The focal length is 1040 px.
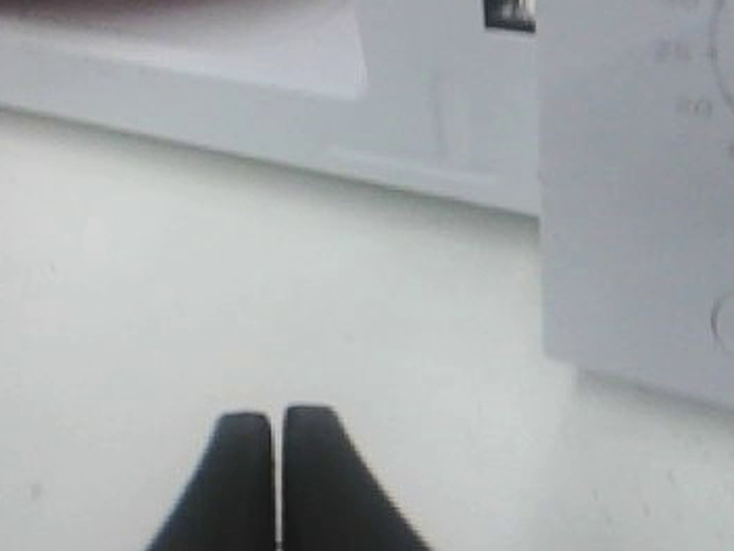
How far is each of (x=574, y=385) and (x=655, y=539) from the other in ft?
0.11

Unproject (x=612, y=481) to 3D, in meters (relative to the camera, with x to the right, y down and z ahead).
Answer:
(0.046, 0.038, 0.207)

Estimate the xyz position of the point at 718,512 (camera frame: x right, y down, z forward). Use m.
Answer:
(0.063, 0.043, 0.203)

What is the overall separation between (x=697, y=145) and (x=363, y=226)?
4.68 inches

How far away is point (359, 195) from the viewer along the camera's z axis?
260 millimetres

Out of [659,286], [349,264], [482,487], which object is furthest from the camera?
[349,264]

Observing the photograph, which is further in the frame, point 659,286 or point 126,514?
point 126,514

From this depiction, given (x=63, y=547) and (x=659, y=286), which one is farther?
(x=63, y=547)

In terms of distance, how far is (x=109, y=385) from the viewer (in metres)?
0.23

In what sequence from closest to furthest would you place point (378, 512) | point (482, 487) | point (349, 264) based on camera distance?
point (378, 512)
point (482, 487)
point (349, 264)

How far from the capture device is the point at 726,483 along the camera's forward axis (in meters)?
0.21

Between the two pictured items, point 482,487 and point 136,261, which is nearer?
point 482,487

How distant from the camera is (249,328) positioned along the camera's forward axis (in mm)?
237

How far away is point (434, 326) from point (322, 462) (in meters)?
0.13

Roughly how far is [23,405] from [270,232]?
0.07 m

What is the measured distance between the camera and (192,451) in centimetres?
22.1

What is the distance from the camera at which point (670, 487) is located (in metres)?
0.21

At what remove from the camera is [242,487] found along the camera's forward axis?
0.321 feet

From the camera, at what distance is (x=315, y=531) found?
0.300ft

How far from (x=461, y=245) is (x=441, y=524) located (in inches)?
2.70

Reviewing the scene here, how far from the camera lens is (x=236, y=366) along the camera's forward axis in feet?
0.76

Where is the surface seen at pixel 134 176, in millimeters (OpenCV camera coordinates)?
(-62, -26, 274)
